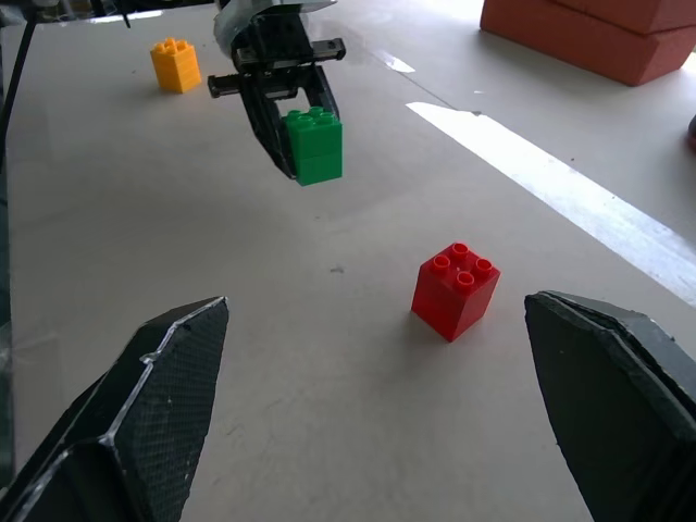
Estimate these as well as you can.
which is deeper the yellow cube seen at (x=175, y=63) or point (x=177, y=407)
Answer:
yellow cube seen at (x=175, y=63)
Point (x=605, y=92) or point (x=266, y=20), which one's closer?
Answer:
point (x=266, y=20)
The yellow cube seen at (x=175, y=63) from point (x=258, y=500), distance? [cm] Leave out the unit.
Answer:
39.2
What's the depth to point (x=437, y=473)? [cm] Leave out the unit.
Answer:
17.9
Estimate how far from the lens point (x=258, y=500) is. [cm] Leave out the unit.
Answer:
17.1
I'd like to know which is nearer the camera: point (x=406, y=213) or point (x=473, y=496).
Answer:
point (x=473, y=496)
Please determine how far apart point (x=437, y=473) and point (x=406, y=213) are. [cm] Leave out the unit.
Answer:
17.4
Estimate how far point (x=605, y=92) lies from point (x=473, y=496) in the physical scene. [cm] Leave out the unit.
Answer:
44.7
